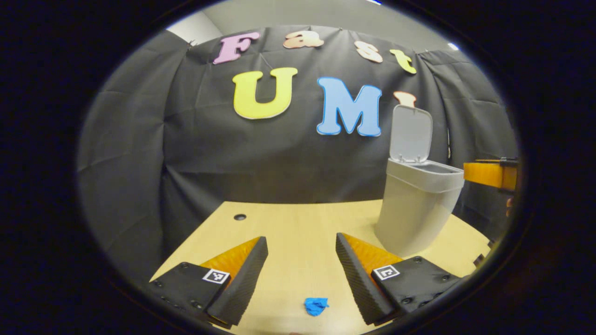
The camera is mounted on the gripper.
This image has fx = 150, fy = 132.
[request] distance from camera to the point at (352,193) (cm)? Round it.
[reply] 73
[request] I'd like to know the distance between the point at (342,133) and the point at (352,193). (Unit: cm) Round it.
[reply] 34
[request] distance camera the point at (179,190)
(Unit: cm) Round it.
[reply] 71
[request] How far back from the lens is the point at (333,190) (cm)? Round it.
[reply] 72
